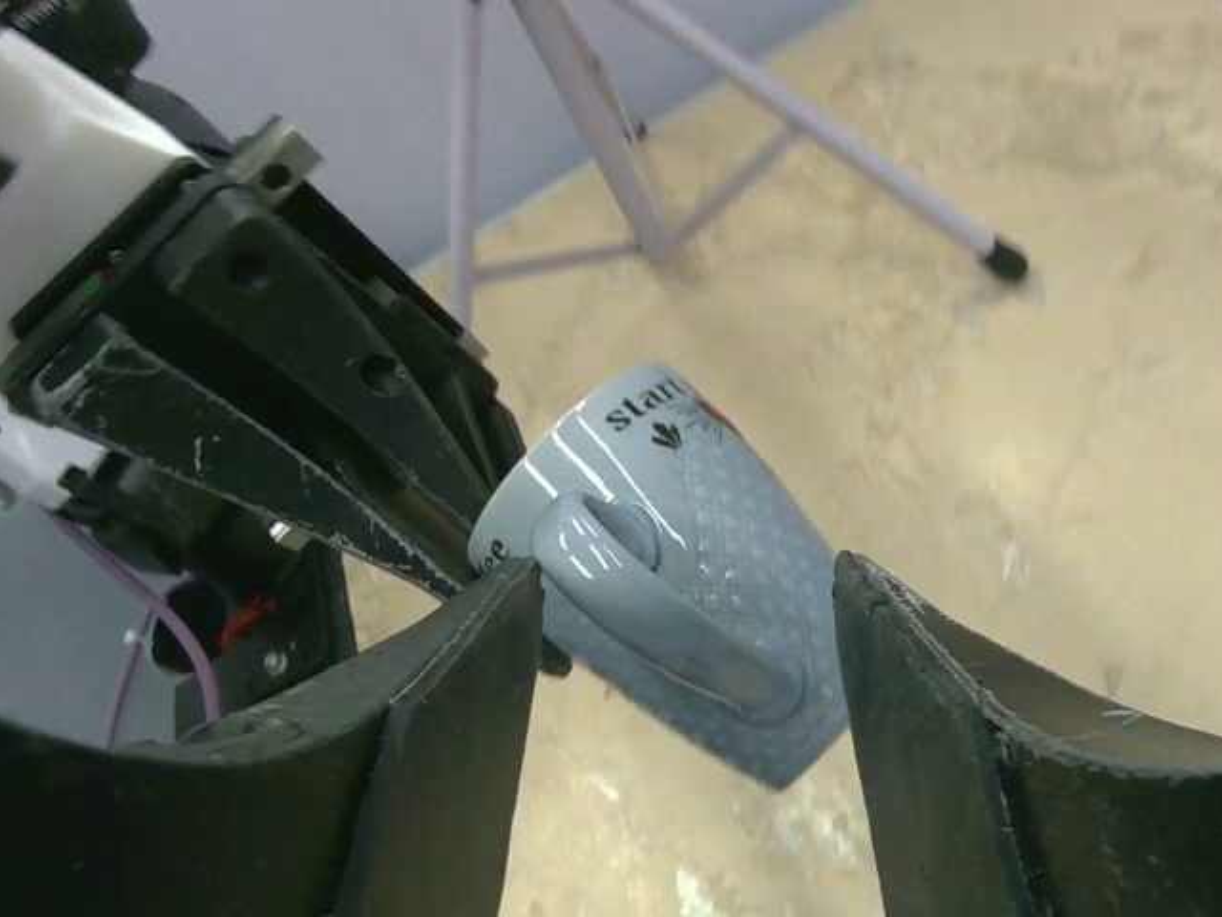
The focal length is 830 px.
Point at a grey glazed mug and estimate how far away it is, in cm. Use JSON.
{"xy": [659, 524], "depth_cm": 17.1}
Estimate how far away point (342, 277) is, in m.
0.183
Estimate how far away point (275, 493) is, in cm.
17.7
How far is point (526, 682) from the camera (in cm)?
13.1
